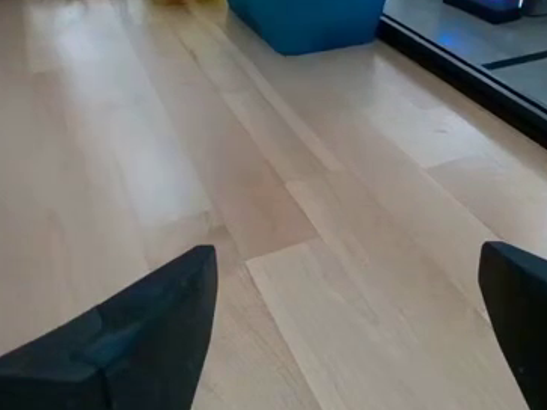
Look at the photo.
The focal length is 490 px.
point (74, 71) depth estimate (centimetres) = 44.5
further back: point (412, 98) or point (526, 231) = point (412, 98)
point (287, 56) to point (541, 127) depth separation (centimetres) = 11.4
camera depth of point (330, 368) (centimetres) = 22.0
point (312, 67) depth (from camera) (centimetres) = 45.1
Distance (point (74, 71), point (287, 56)) (centimetres) = 19.5
